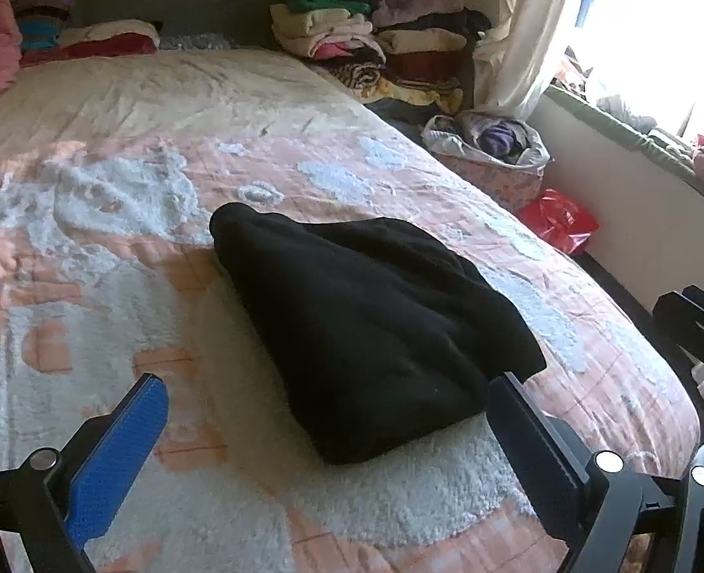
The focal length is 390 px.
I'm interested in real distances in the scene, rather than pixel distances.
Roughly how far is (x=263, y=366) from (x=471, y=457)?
0.168 meters

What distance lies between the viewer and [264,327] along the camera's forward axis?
0.907 ft

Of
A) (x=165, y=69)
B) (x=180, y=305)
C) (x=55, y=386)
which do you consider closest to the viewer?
(x=55, y=386)

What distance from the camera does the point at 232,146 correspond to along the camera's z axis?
60.0 cm

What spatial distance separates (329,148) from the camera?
692 millimetres

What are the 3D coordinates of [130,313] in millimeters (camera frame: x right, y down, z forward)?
(-178, 24, 282)

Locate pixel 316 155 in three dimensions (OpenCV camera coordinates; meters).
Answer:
(-0.060, -0.222, 0.642)

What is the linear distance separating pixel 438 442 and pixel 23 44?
6.052 ft

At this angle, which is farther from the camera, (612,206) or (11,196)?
(612,206)

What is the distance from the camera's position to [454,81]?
1.722 m

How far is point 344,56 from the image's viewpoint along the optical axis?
4.782 ft

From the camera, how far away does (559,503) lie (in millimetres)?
66

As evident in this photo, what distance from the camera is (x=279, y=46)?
166.6 centimetres

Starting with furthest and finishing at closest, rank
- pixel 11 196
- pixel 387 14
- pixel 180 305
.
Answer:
pixel 387 14, pixel 11 196, pixel 180 305

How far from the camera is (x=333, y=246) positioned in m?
0.336

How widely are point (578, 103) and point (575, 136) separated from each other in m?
0.162

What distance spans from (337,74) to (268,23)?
1.890ft

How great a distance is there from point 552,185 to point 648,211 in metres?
0.502

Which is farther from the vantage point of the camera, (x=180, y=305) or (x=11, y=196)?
(x=11, y=196)

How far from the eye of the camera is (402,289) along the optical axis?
0.305m

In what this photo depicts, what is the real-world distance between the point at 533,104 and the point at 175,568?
1958 millimetres

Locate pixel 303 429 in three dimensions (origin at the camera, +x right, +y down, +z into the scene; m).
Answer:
(-0.031, 0.095, 0.247)
